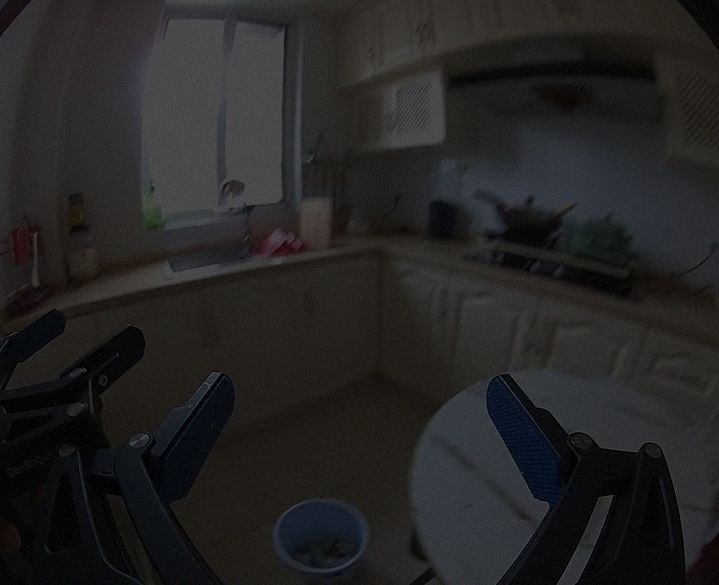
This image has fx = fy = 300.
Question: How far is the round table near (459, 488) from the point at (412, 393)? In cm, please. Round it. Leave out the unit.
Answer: 128

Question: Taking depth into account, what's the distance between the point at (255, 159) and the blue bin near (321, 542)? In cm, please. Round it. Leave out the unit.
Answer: 190

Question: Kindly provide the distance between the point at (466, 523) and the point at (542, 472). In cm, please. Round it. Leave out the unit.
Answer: 30

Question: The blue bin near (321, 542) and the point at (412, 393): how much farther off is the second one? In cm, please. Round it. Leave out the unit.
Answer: 84

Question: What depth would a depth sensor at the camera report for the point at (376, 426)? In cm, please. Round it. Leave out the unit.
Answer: 135

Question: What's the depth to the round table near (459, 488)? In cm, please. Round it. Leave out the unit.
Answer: 31

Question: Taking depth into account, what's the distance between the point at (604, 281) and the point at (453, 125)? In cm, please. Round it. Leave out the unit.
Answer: 105

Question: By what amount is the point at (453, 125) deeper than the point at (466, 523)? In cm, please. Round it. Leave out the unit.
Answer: 108

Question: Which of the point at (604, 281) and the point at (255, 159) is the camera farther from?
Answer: point at (255, 159)

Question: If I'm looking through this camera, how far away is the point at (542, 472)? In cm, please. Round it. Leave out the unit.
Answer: 7

